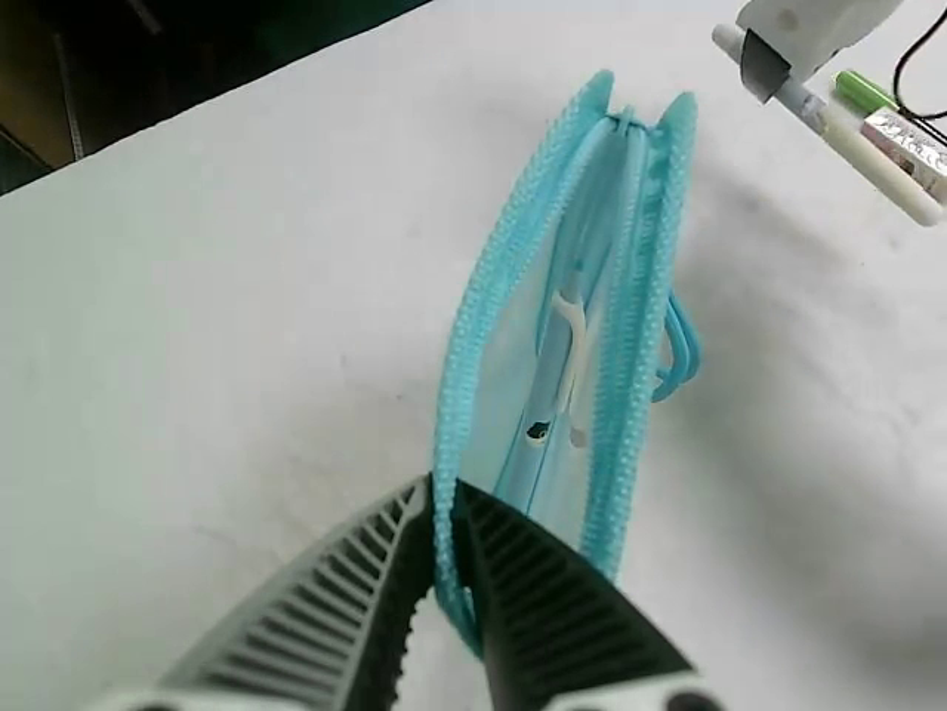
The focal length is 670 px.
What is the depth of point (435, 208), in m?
0.34
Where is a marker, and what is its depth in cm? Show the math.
Pixel: (873, 97)
Opposite edges: (838, 74), (881, 107)
Apparent size = √((881 - 838)² + (107 - 74)²) = 54 px
Actual size ≈ 2.5 cm
Depth = focal length × actual size / apparent size = 670 × 2.5 / 54 = 31.0 cm
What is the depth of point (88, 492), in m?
0.32
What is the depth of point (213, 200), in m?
0.36
